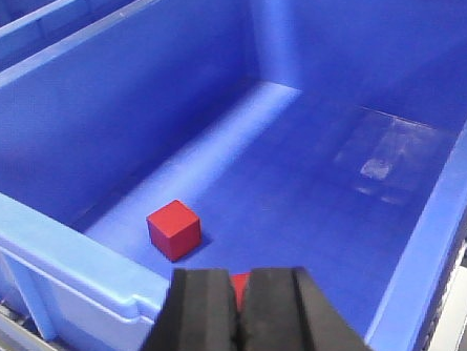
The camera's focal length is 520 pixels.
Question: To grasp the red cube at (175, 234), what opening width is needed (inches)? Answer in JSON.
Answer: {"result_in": 1.9}

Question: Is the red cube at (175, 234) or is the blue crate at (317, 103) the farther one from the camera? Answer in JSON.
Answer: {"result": "blue crate"}

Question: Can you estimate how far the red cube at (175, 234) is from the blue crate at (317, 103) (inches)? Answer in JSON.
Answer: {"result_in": 12.0}

